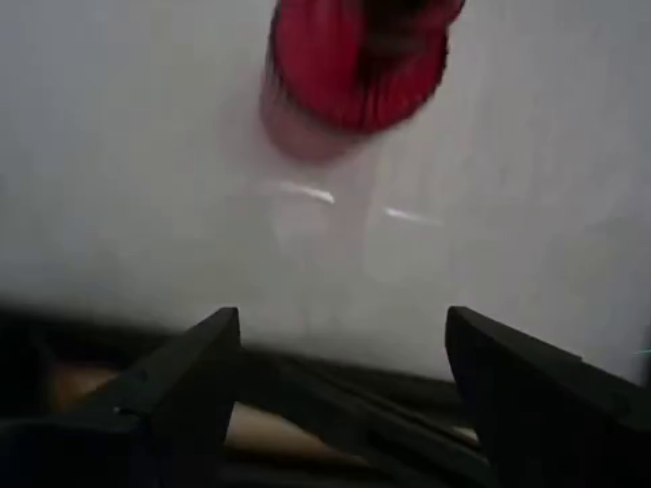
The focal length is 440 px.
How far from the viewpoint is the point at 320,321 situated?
0.236 m

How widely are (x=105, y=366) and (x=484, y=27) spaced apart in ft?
0.872

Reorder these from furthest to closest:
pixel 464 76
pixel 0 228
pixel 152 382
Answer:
1. pixel 464 76
2. pixel 0 228
3. pixel 152 382

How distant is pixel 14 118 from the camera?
0.662 ft

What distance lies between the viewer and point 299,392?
198 millimetres

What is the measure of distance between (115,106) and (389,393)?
8.12 inches

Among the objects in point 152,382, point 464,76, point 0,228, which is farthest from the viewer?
point 464,76

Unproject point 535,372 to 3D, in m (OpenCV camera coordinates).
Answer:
(0.034, 0.021, 0.073)

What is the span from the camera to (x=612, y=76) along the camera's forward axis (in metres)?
0.258

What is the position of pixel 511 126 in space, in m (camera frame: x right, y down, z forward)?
(0.103, -0.065, 0.249)

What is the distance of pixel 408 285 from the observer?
0.801 ft

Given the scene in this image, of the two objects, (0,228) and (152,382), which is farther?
(0,228)

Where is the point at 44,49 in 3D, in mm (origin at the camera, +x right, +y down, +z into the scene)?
(-134, -93, 202)

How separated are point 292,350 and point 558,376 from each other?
177 mm

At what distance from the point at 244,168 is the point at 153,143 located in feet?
0.152

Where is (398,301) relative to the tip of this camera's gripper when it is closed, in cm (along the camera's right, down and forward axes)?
(3.5, 1.2, 13.4)

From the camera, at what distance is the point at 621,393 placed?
2.55 inches

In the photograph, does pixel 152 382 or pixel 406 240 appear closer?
pixel 152 382

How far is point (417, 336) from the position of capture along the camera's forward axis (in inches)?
9.72

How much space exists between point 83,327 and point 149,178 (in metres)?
0.081

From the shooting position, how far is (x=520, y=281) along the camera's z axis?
256 millimetres

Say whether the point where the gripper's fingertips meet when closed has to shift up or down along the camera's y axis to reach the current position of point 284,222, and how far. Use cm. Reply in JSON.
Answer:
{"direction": "up", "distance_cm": 3.1}

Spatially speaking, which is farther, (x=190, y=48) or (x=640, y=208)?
(x=640, y=208)

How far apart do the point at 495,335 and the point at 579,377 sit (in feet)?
0.060

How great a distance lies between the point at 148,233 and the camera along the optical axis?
0.217 m

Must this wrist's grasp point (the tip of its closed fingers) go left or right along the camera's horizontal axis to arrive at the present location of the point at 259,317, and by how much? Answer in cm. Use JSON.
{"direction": "left", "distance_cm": 4.0}

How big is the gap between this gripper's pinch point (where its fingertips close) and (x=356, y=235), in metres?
0.130
